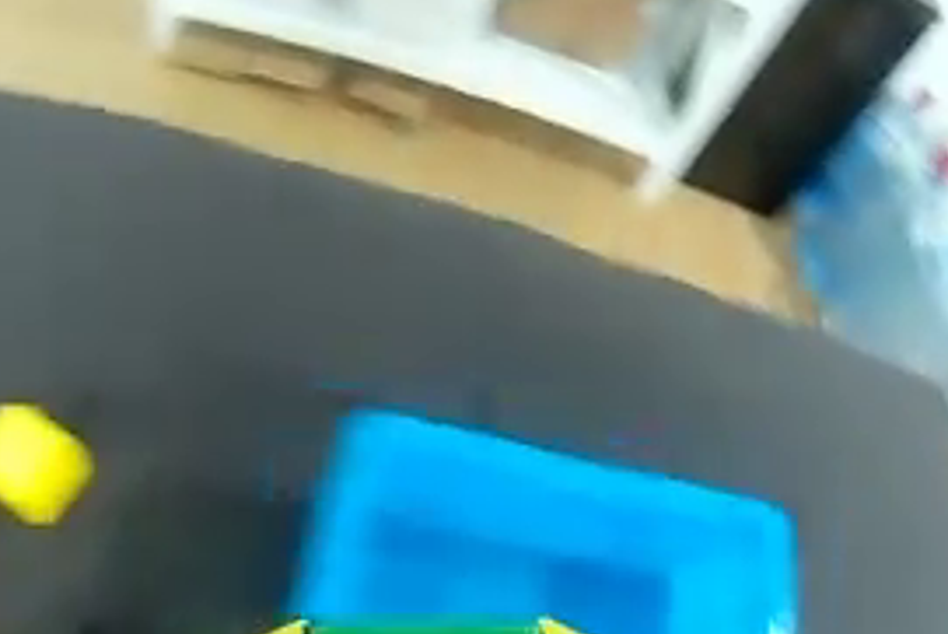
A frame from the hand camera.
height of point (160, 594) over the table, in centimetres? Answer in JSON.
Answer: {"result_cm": 0.0}
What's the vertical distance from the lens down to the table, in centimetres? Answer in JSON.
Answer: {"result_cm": 28.6}
